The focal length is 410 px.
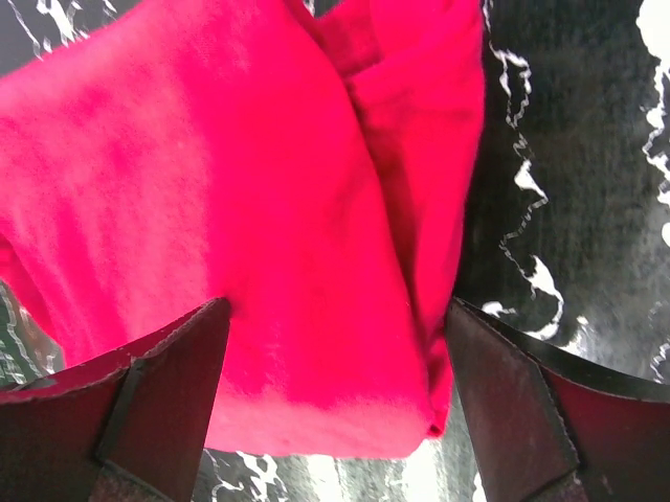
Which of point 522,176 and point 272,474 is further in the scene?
point 272,474

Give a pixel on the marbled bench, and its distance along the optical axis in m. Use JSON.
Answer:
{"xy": [576, 157], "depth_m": 0.120}

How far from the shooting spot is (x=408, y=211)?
128 mm

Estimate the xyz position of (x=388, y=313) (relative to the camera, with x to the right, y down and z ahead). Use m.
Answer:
(0.016, 0.019, 0.134)

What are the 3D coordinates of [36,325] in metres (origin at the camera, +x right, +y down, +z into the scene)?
(-0.206, 0.048, 0.275)

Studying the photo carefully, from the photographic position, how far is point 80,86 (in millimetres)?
147

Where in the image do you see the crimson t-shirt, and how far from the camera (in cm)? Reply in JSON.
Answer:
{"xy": [208, 208], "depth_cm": 14.2}

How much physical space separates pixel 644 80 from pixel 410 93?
0.202 feet

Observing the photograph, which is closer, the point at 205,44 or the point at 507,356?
the point at 507,356

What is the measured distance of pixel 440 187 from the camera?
123 mm

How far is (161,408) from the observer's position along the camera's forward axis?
0.095 m

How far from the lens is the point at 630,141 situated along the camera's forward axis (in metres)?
0.114

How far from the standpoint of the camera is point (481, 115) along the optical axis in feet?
0.381

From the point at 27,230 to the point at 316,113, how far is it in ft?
0.507

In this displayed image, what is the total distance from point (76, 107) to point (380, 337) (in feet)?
0.458

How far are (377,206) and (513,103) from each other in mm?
51

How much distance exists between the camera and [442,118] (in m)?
0.118

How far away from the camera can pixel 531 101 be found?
0.120 m
